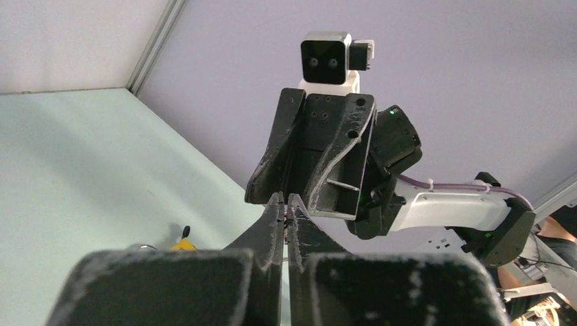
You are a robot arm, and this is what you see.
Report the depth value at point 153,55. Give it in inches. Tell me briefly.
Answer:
Relative to the camera, point 153,55 sits at a depth of 32.4 inches.
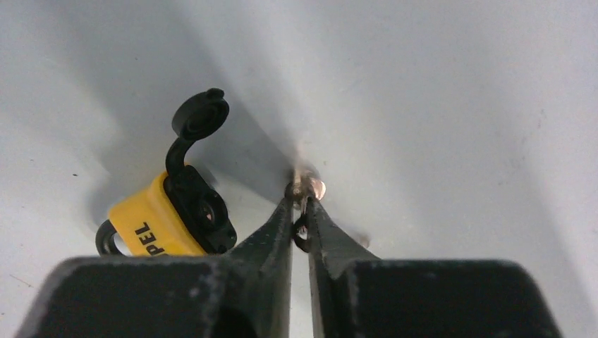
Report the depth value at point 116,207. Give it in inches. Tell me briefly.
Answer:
Relative to the camera, point 116,207 sits at a depth of 5.1 inches.
